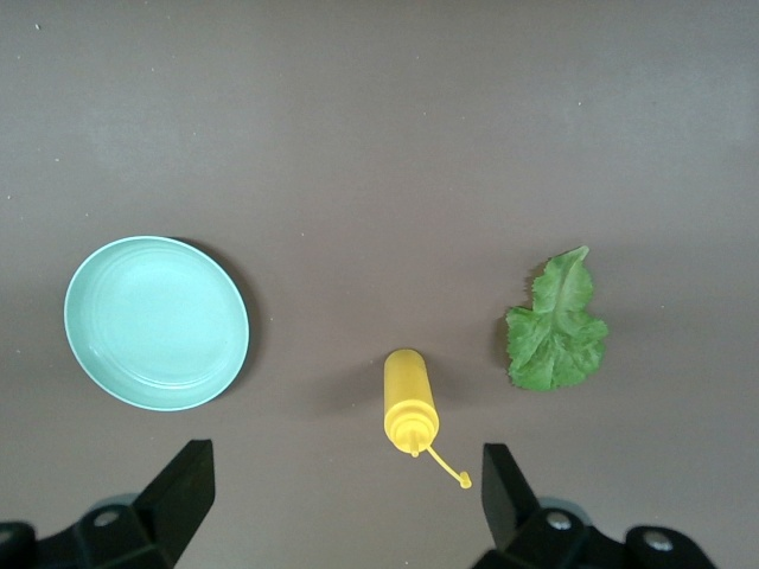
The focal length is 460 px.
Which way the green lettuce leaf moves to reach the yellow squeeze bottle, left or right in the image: left.
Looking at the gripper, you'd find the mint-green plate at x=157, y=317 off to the left in this shot.
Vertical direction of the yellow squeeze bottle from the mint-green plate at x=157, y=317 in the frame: down
